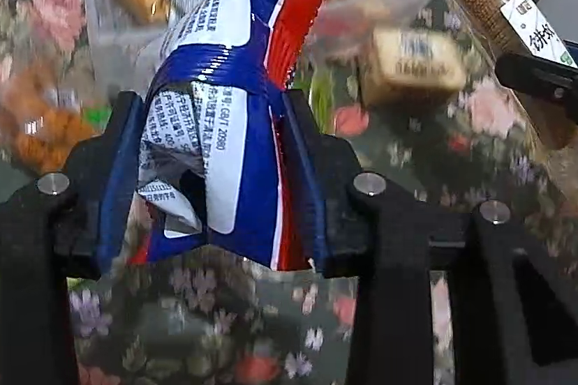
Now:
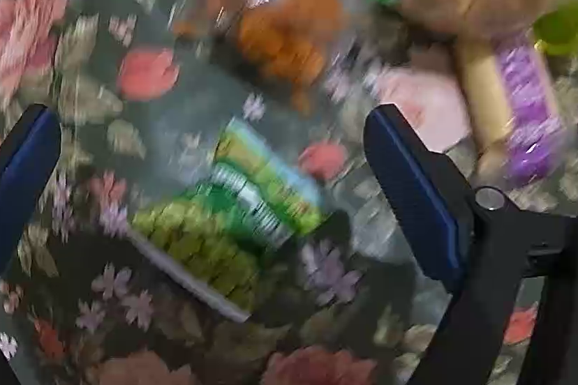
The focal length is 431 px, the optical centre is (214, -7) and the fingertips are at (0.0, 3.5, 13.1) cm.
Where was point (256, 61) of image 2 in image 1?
[31, 164]
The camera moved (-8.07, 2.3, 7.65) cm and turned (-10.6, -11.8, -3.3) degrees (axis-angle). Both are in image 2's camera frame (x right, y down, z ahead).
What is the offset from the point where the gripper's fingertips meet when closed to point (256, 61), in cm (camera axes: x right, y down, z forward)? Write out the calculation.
Same point in image 1: (31, 164)
Lens distortion: too large to triangulate
Depth by eye ≈ 17.7 cm
Right of the camera = (x − centre x) × depth ÷ focal length = (256 − 214) × 17.7 ÷ 431 = 1.7 cm
Down from the camera = (y − centre y) × depth ÷ focal length = (61 − (-7)) × 17.7 ÷ 431 = 2.8 cm
From the fingertips = (right, down, depth) − fingertips = (1.7, 2.8, 17.7) − (0.0, 3.5, 13.1) = (1.7, -0.7, 4.6) cm
Would the fingertips close on that exact spot? no
